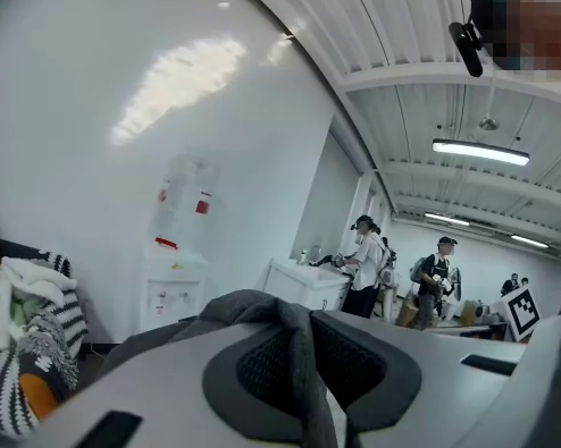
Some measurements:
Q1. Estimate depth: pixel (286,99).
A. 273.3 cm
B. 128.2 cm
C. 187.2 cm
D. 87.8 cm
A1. B

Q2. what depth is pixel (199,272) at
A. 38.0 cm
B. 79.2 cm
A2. B

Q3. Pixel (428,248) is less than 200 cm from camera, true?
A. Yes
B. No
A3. B

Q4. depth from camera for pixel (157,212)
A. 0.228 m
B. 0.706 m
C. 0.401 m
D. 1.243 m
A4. B

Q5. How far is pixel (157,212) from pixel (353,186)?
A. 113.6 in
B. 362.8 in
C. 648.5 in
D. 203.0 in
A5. A

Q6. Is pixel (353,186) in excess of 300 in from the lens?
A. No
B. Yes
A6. A

